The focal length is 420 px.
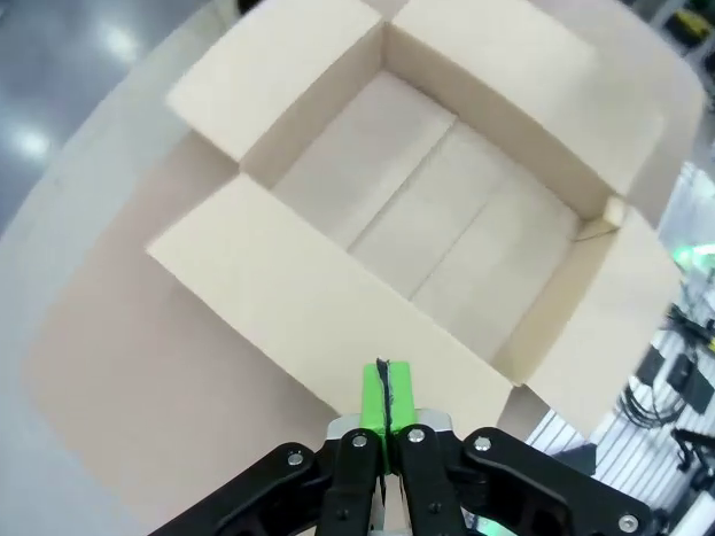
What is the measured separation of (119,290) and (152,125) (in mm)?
1248

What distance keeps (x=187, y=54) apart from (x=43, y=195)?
0.88 metres

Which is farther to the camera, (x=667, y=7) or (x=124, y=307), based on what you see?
(x=667, y=7)

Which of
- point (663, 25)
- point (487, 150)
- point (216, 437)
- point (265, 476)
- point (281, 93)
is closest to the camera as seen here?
point (265, 476)

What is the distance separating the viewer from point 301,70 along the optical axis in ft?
1.34

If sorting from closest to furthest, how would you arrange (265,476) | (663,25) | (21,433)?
1. (265,476)
2. (21,433)
3. (663,25)

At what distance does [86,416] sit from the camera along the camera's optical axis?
0.46 m

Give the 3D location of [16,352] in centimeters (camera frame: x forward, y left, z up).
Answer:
(134.3, 148.2, -36.5)

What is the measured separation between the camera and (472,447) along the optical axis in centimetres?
9.6

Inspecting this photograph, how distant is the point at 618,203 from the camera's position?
1.309ft

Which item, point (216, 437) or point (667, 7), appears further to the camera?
point (667, 7)

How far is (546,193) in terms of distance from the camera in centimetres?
50.7

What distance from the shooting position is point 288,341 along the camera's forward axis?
1.067ft

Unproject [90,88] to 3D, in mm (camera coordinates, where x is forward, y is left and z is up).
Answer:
(1486, 1210, 815)

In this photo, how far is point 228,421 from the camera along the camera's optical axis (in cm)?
46.2

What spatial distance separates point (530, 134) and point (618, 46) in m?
0.36

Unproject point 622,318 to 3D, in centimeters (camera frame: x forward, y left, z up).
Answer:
(38.6, -28.8, -5.4)

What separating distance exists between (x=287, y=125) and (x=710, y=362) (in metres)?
0.90

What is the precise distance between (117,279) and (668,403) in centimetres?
95.3

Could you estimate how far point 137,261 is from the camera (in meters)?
0.48

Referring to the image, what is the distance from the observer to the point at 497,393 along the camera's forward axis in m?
0.38

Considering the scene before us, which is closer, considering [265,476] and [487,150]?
[265,476]

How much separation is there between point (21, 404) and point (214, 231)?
177.7cm
